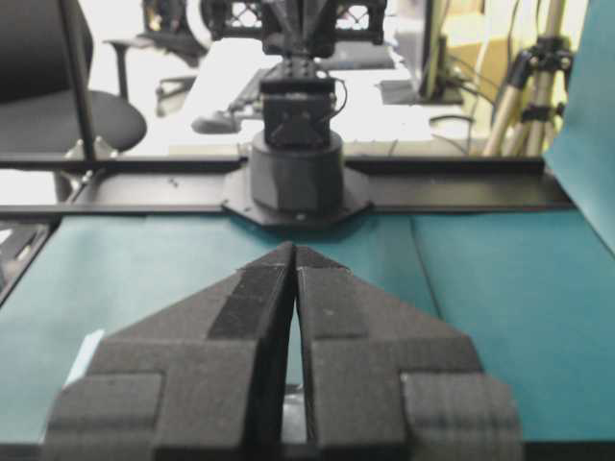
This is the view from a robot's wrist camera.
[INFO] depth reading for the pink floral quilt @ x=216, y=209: No pink floral quilt in this image.
[INFO] camera-to-office chair @ x=58, y=86 distance: 1540 millimetres.
[INFO] point x=19, y=249 distance from viewpoint: 675 millimetres.
